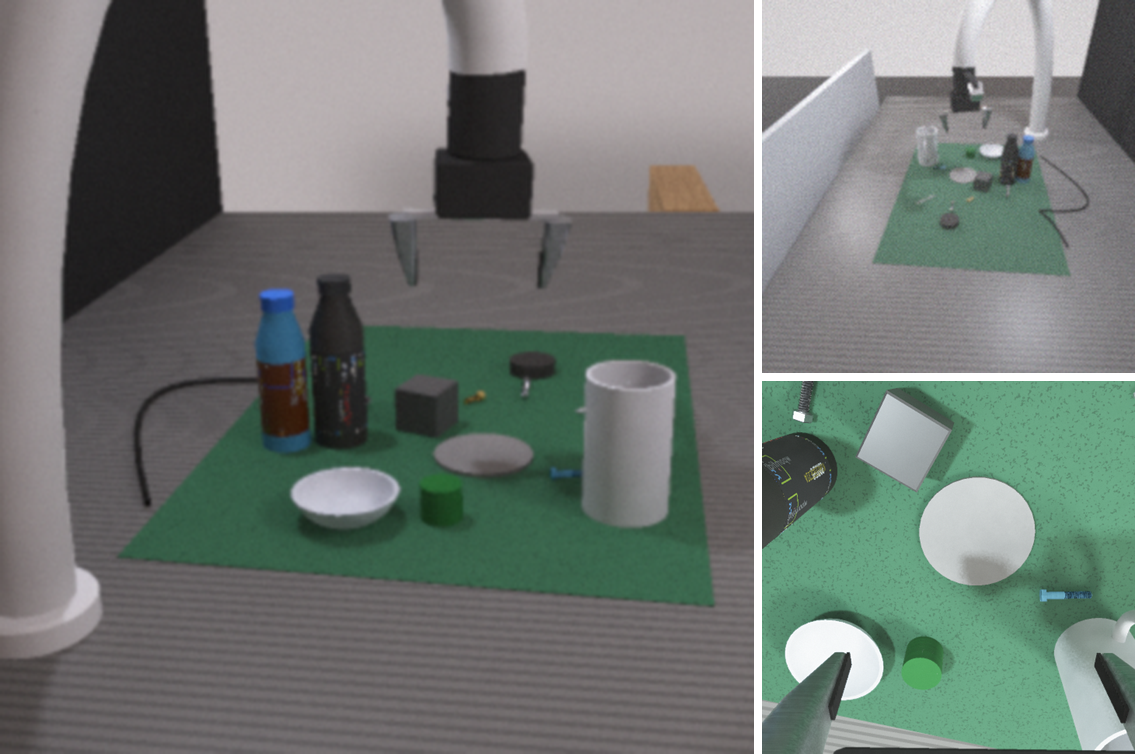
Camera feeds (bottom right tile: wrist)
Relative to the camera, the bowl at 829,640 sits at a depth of 35.7 cm.
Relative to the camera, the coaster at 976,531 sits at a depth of 30.6 cm.
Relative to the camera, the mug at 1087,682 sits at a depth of 28.5 cm.
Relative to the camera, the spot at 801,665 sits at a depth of 35.5 cm.
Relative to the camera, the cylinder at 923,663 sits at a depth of 33.0 cm.
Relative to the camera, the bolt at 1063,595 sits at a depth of 32.3 cm.
